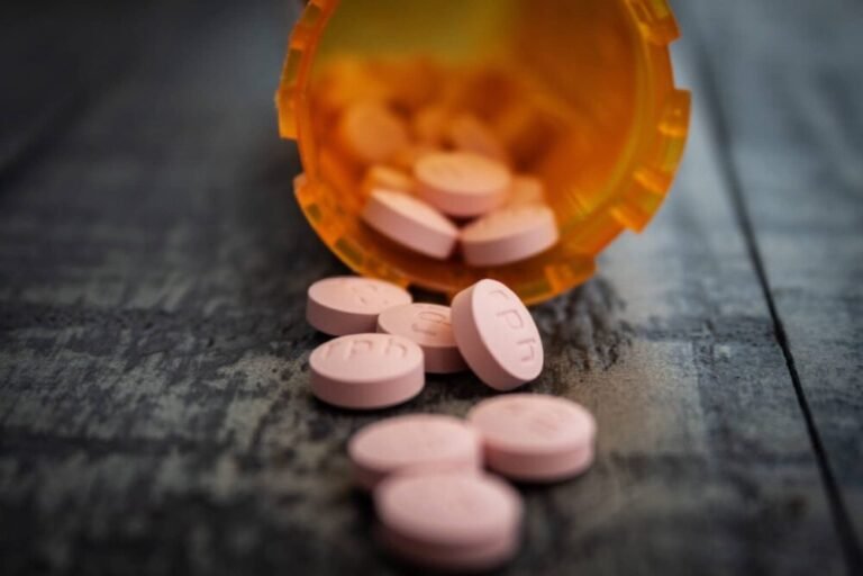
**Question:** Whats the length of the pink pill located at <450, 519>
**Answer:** 0.010 meters

